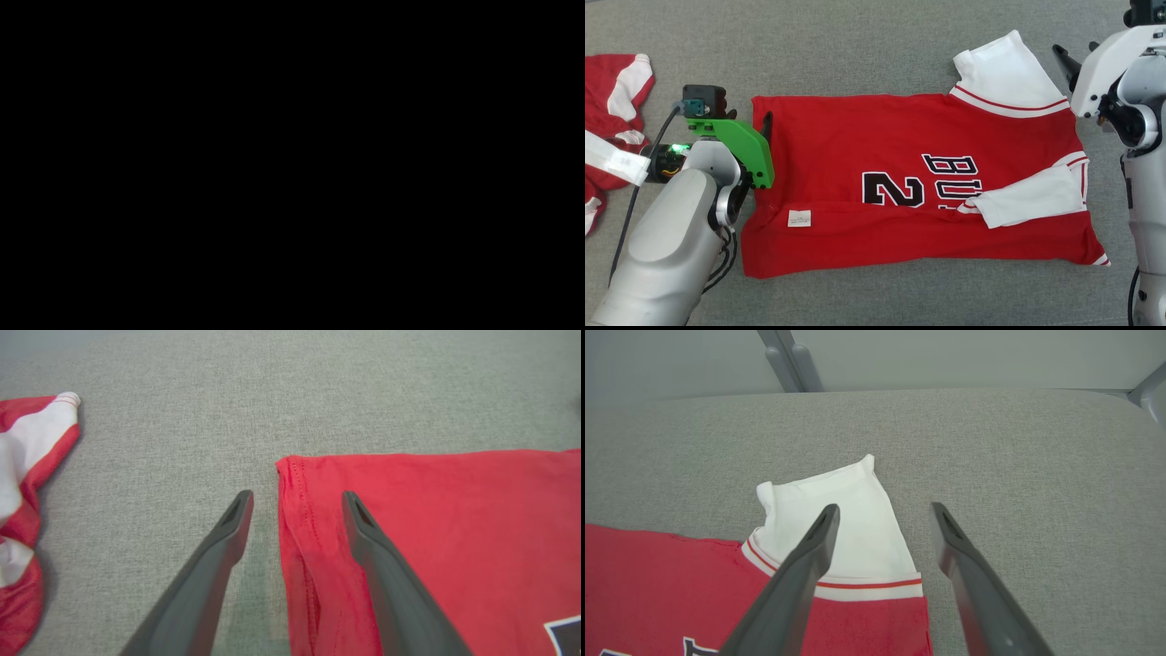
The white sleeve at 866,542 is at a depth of 20 centimetres.
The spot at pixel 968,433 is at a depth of 25 centimetres.
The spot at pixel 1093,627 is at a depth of 17 centimetres.
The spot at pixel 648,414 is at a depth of 30 centimetres.
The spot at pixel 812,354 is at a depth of 54 centimetres.
